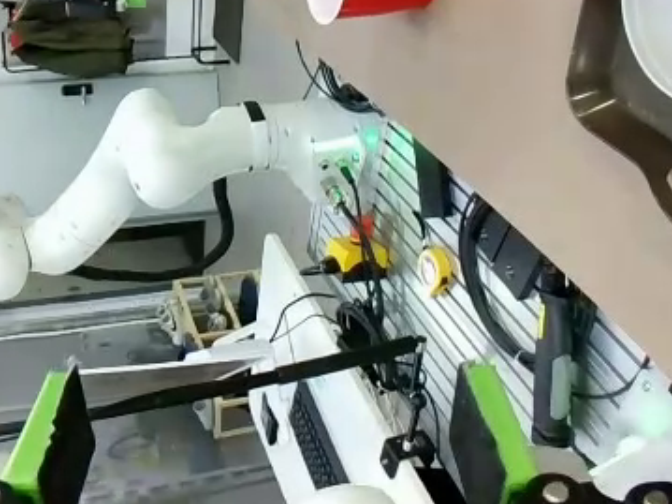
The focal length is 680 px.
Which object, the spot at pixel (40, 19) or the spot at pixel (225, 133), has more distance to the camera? In this photo, of the spot at pixel (40, 19) and the spot at pixel (225, 133), the more distant one is the spot at pixel (40, 19).
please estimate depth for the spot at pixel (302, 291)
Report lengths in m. Relative to the camera, the spot at pixel (302, 291) sits at a depth of 1.32 metres.
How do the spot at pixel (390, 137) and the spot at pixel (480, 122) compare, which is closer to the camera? Between the spot at pixel (480, 122) and the spot at pixel (390, 137), the nearer to the camera turns out to be the spot at pixel (480, 122).
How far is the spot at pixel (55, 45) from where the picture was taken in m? The spot at pixel (55, 45) sits 3.79 metres from the camera.
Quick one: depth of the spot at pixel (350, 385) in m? In camera coordinates, the spot at pixel (350, 385) has a depth of 1.20 metres.
